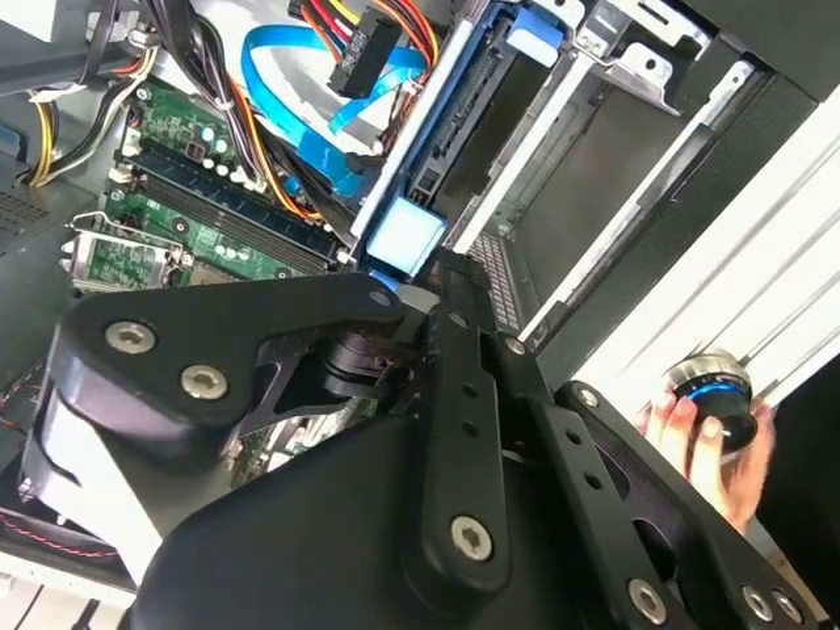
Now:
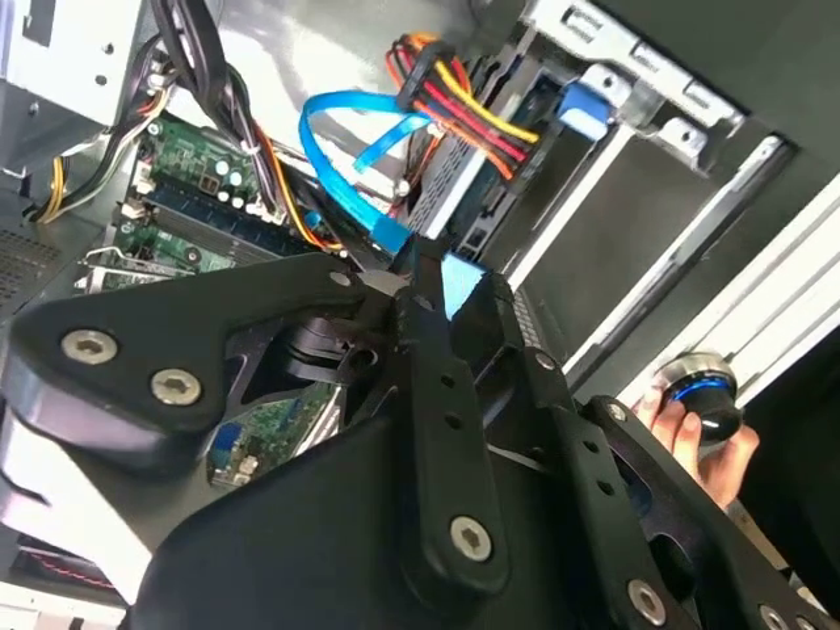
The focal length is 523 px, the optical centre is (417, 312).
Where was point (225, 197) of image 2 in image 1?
[210, 164]
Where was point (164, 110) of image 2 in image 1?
[151, 75]
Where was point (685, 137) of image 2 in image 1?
[649, 65]
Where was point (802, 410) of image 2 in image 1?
[836, 433]
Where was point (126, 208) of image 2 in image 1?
[113, 172]
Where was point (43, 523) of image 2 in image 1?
on the gripper
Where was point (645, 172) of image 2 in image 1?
[631, 134]
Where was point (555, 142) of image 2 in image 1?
[508, 71]
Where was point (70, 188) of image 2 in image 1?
[61, 151]
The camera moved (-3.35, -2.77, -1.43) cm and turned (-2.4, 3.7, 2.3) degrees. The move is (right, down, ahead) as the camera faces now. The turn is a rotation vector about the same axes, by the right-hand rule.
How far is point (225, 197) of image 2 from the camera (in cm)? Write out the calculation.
Match in image 1: (210, 164)
Lens distortion: small
Without the rotation = (210, 164) rotated by (2.4, -3.7, -2.3) degrees = (160, 145)
Shift in x = 160 - 225 = -65 px
Pixels from centre = 160 - 417 = -257 px
Depth = (focal length * move right - pixels from centre * move ahead) / shift = (523 * (-3.35) - (-257) * (-1.43)) / (-65) = (-1752.05 - 367.51) / (-65) = -2119.56 / (-65) = 32.6 cm
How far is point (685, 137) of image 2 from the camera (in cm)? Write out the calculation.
Match in image 1: (649, 65)
Lens distortion: small
Without the rotation = (649, 65) rotated by (2.4, -3.7, -2.3) degrees = (604, 36)
Shift in y = 36 - 137 = -101 px
Pixels from centre = 36 - 312 = -276 px
Depth = (focal length * move down - pixels from centre * move ahead) / shift = (523 * (-2.77) - (-276) * (-1.43)) / (-101) = (-1448.71 - 394.68) / (-101) = -1843.39 / (-101) = 18.3 cm
